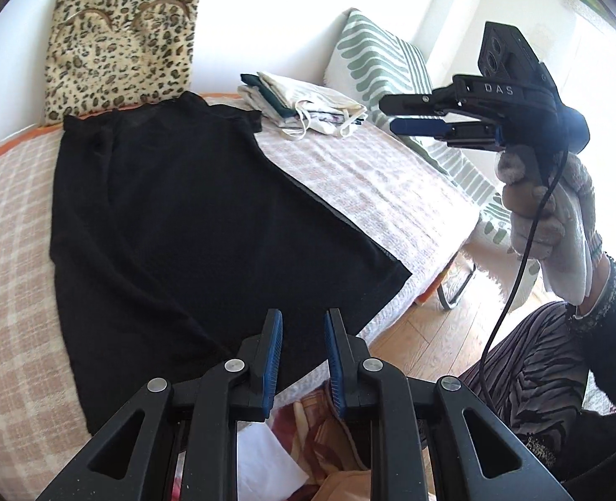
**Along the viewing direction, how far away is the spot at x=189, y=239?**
Approx. 21.1 cm.

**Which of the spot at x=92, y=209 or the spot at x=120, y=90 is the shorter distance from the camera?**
The spot at x=92, y=209.

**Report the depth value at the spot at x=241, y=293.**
Approx. 19.4 cm.

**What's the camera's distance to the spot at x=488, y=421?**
Approx. 4.4 cm.

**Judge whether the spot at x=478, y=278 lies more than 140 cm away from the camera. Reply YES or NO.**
NO.

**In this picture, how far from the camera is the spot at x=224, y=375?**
Approx. 7.0 cm.

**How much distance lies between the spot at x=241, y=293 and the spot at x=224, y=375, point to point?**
Approx. 12.7 cm.

